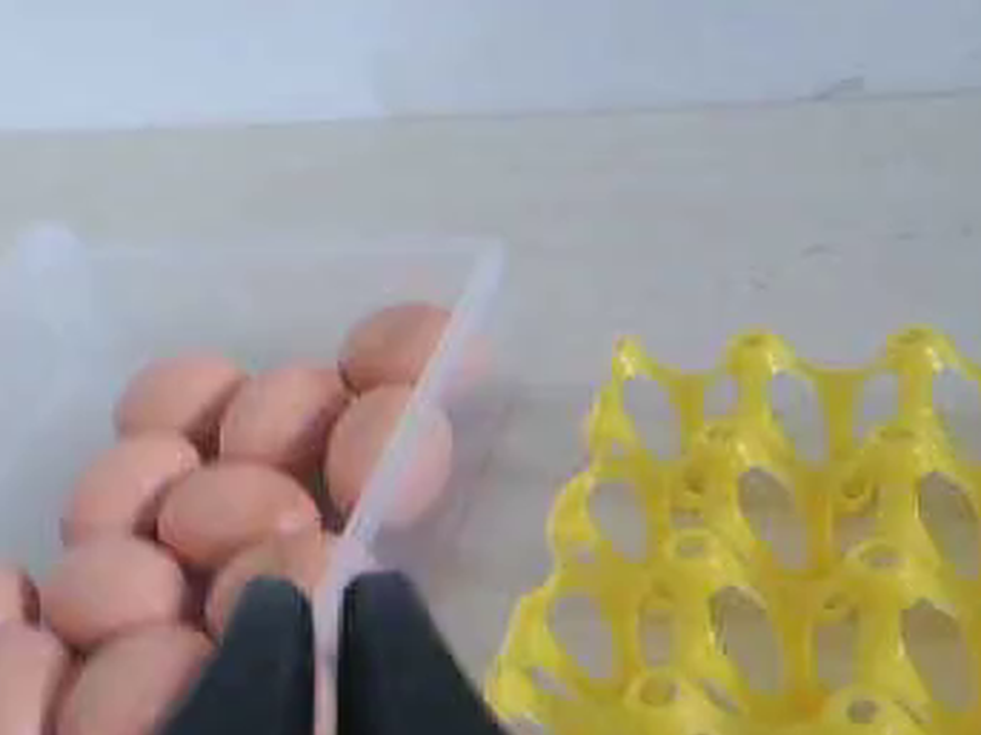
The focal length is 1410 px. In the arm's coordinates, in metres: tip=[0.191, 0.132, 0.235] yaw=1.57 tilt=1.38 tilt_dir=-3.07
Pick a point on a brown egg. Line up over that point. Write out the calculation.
Brown egg: pixel (124, 693)
Spot straight below the gripper: below the picture
Offset right in the picture ≈ -0.141 m
Offset up in the picture ≈ 0.213 m
Picture right, in the arm's axes = (cos(yaw), sin(yaw)) = (cos(1.57), sin(1.57)) = (0.001, 1.000)
Picture up, in the arm's axes = (-sin(yaw), cos(yaw)) = (-1.000, 0.001)
Move = offset right · picture right + offset up · picture up = -0.141 · (0.001, 1.000) + 0.213 · (-1.000, 0.001) = (-0.213, -0.141) m
Goal = tip + move = (0.191, 0.132) + (-0.213, -0.141) = (-0.022, -0.009) m
Length of the move = √((-0.213)² + (-0.141)²) = 0.255 m
Already lined up (within 0.02 m)? 0.255 ≥ 0.02, so no
